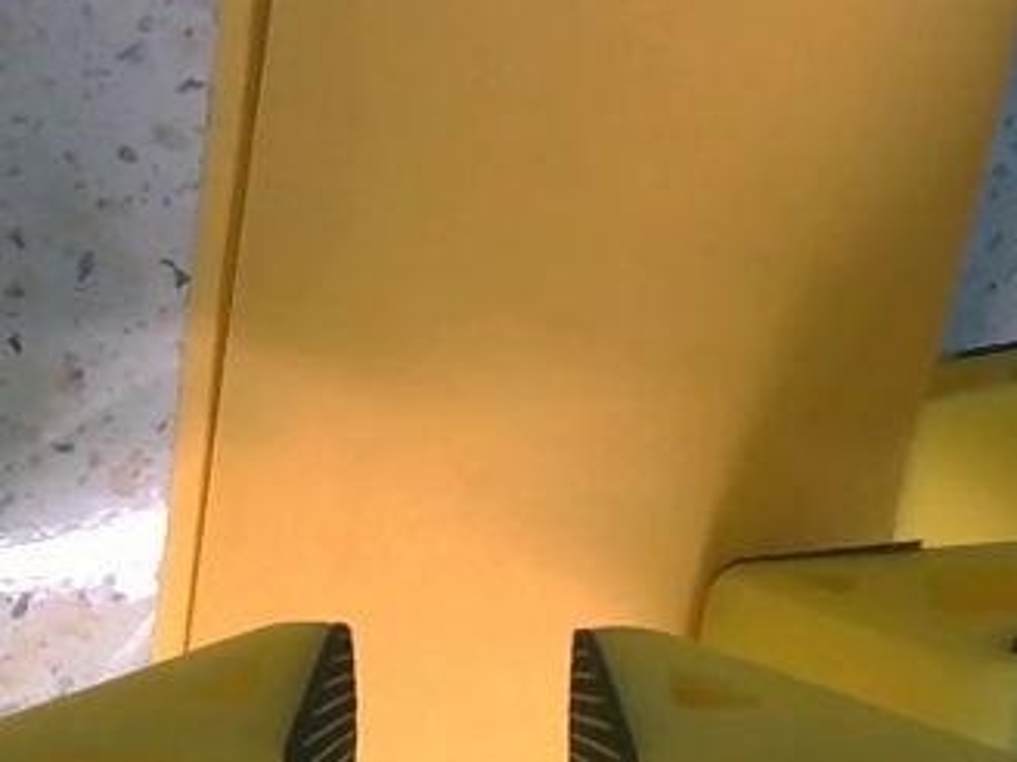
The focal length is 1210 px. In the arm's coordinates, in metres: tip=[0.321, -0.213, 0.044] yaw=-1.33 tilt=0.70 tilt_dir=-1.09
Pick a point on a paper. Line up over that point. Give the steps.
Paper: at (627, 29)
Where the gripper would land: (275, 525)
Offset right in the image ≈ 0.032 m
Offset up in the image ≈ 0.045 m
Image right, in the arm's axes = (cos(yaw), sin(yaw)) = (cos(-1.33), sin(-1.33)) = (0.238, -0.971)
Image up, in the arm's axes = (-sin(yaw), cos(yaw)) = (0.971, 0.238)
Move = offset right * image right + offset up * image up = 0.032 * (0.238, -0.971) + 0.045 * (0.971, 0.238) = (0.051, -0.020) m
New position = tip + move = (0.321, -0.213) + (0.051, -0.020) = (0.372, -0.233) m
Length of the move = sqrt(0.051^2 + (-0.020)^2) = 0.055 m
Lined up already (within 0.02 m)? 0.055 >= 0.02, so no
